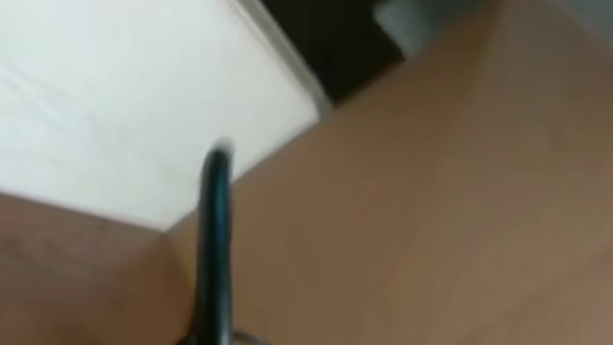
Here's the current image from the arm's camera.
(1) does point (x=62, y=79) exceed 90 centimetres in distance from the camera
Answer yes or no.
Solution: no
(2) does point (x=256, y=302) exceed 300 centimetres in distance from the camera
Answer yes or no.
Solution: no
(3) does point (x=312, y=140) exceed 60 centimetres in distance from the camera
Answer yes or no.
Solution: yes
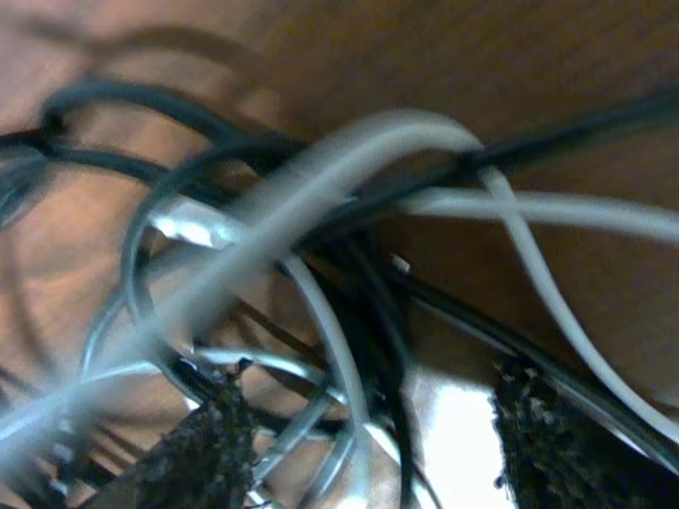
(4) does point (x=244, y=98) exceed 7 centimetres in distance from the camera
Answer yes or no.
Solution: yes
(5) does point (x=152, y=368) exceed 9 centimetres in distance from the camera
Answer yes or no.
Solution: yes
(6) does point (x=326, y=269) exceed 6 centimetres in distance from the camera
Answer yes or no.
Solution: yes
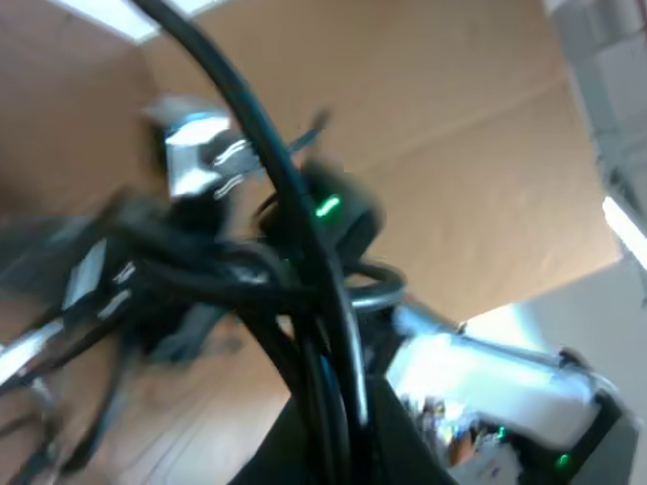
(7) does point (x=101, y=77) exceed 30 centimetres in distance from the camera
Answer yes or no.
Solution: yes
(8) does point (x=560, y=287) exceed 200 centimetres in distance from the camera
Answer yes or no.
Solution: no
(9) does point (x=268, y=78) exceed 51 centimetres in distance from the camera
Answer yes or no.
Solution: yes
